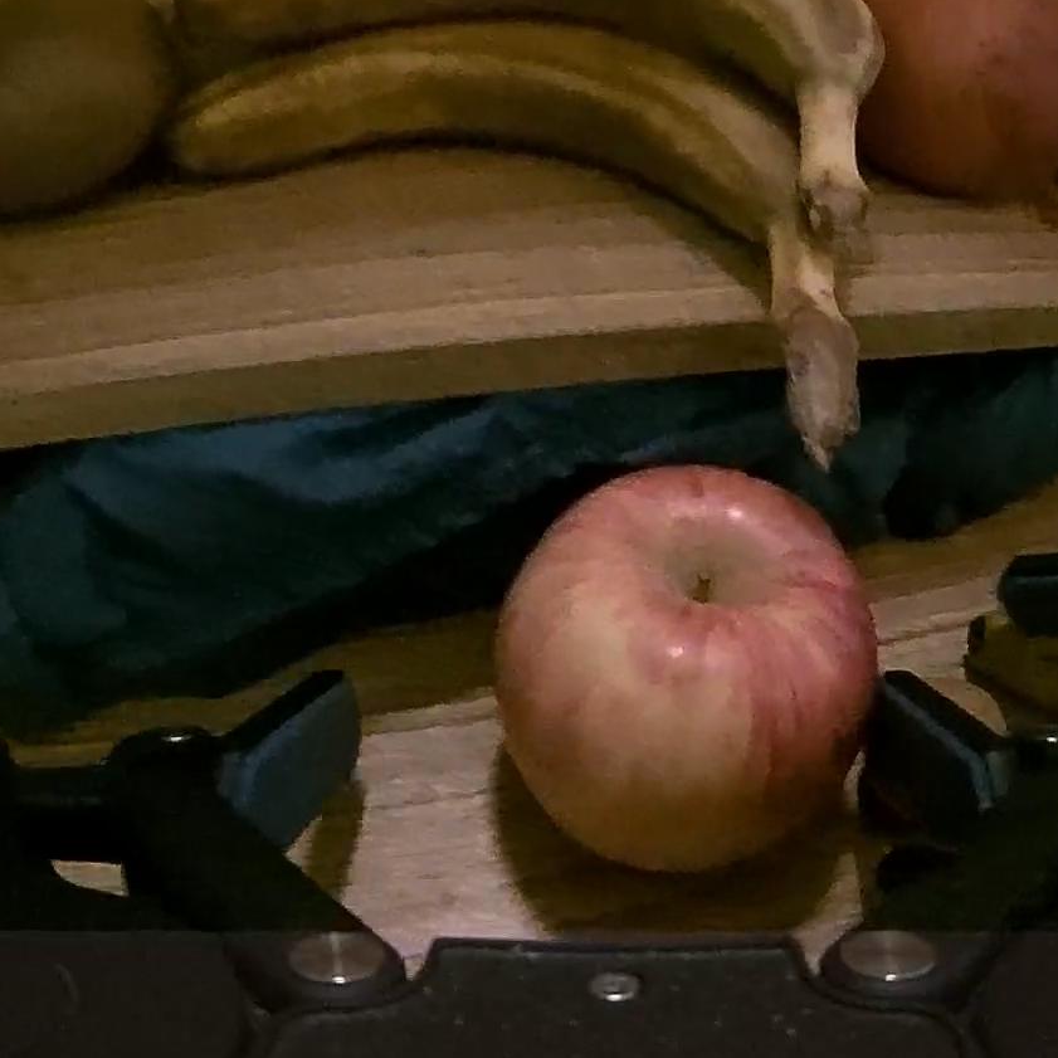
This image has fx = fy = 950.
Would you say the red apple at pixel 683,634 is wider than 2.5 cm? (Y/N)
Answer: Y
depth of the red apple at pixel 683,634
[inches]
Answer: 5
